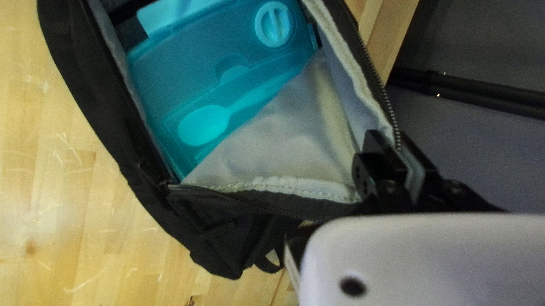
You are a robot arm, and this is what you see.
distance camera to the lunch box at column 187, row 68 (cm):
27.0
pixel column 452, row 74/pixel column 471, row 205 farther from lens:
pixel column 452, row 74
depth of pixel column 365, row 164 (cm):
13.7
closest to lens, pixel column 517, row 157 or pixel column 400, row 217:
pixel column 400, row 217
